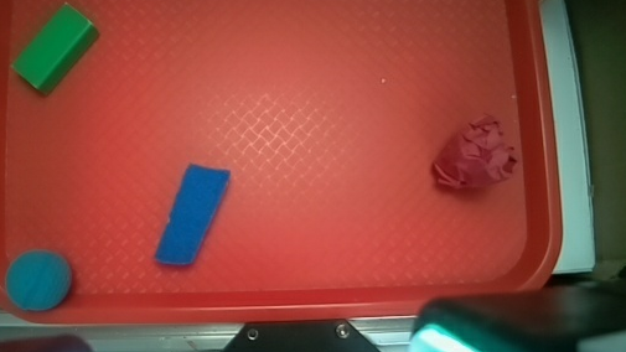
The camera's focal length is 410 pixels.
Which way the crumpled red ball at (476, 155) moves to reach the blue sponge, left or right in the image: left.
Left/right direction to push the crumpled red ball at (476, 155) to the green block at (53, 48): left.
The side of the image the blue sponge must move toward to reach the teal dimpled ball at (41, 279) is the left.
